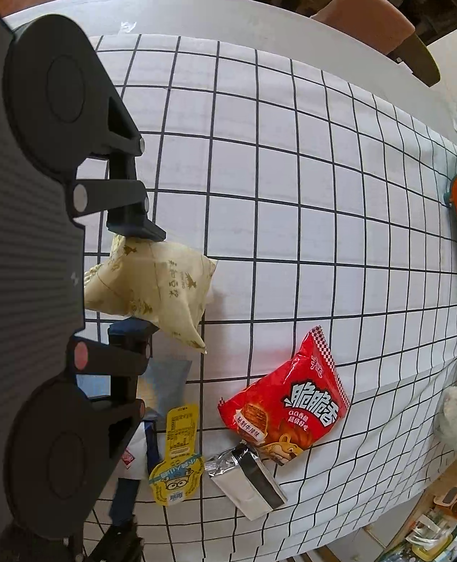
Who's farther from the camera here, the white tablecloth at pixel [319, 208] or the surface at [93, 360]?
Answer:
Farther: the white tablecloth at pixel [319, 208]
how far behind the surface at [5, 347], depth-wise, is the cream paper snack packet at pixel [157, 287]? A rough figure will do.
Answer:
The cream paper snack packet at pixel [157, 287] is farther by 8 centimeters.
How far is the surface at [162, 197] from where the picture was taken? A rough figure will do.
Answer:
18 centimeters.
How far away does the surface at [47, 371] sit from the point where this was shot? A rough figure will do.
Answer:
About 5 centimeters from the camera.
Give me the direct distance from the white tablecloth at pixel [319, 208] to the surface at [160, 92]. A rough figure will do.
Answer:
Looks like 17 centimeters.
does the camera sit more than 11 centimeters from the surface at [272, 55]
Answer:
yes
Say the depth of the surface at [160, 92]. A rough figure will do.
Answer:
Maybe 17 centimeters.
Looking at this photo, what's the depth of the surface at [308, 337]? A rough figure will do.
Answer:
The depth is 21 centimeters.
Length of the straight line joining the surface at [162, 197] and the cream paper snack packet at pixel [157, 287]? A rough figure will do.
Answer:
Estimated: 9 centimeters.
